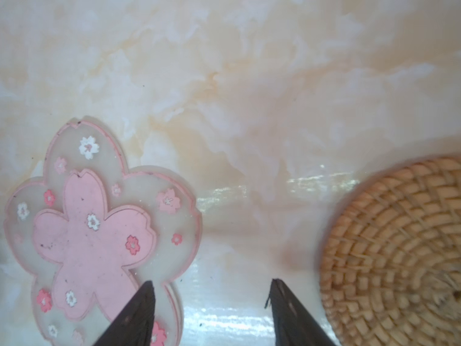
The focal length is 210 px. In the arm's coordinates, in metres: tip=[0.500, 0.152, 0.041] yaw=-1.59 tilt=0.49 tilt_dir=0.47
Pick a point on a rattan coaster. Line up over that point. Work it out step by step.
Rattan coaster: pixel (423, 259)
Spot straight below the gripper: (220, 272)
Gap right in the picture ≈ 0.091 m
Gap up in the picture ≈ 0.018 m
Picture right, in the arm's axes = (cos(yaw), sin(yaw)) = (cos(-1.59), sin(-1.59)) = (-0.019, -1.000)
Picture up, in the arm's axes = (-sin(yaw), cos(yaw)) = (1.000, -0.019)
Move = gap right × picture right + gap up × picture up = 0.091 × (-0.019, -1.000) + 0.018 × (1.000, -0.019) = (0.016, -0.091) m
Goal = tip + move = (0.500, 0.152) + (0.016, -0.091) = (0.516, 0.061) m
Length of the move = √(0.016² + (-0.091)²) = 0.092 m
Lined up before the move (within 0.02 m)? 0.092 ≥ 0.02, so no
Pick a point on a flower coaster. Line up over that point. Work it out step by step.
Flower coaster: pixel (87, 234)
Spot straight below the gripper: (220, 272)
Gap right in the picture ≈ -0.091 m
Gap up in the picture ≈ 0.012 m
Picture right, in the arm's axes = (cos(yaw), sin(yaw)) = (cos(-1.59), sin(-1.59)) = (-0.019, -1.000)
Picture up, in the arm's axes = (-sin(yaw), cos(yaw)) = (1.000, -0.019)
Move = gap right × picture right + gap up × picture up = -0.091 × (-0.019, -1.000) + 0.012 × (1.000, -0.019) = (0.014, 0.091) m
Goal = tip + move = (0.500, 0.152) + (0.014, 0.091) = (0.514, 0.243) m
Length of the move = √(0.014² + 0.091²) = 0.092 m
Lined up before the move (within 0.02 m)? 0.092 ≥ 0.02, so no
